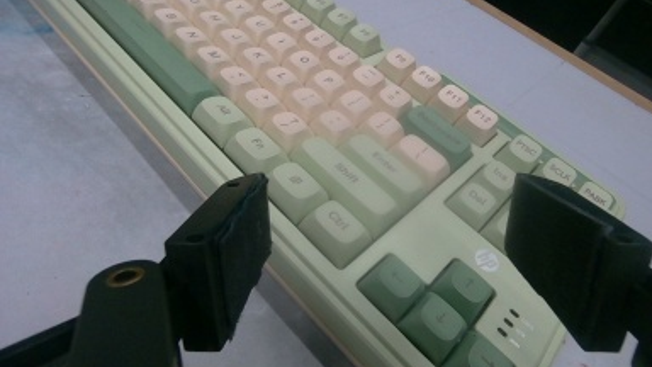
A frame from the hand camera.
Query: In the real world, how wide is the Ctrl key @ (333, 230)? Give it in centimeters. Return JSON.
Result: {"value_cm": 2.2}
